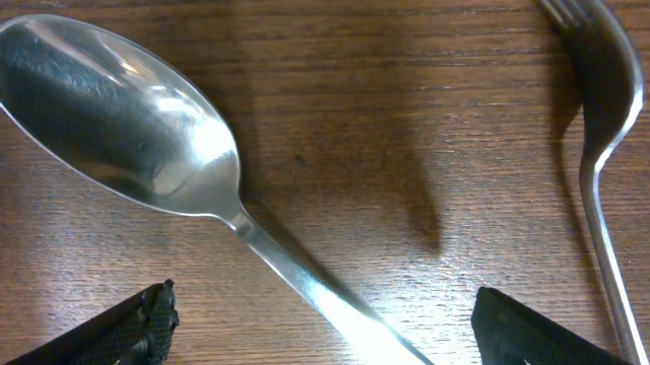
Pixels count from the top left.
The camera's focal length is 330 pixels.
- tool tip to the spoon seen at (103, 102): 8 cm.
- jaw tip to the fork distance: 11 cm.
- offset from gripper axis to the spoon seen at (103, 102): Left 6 cm / up 5 cm.
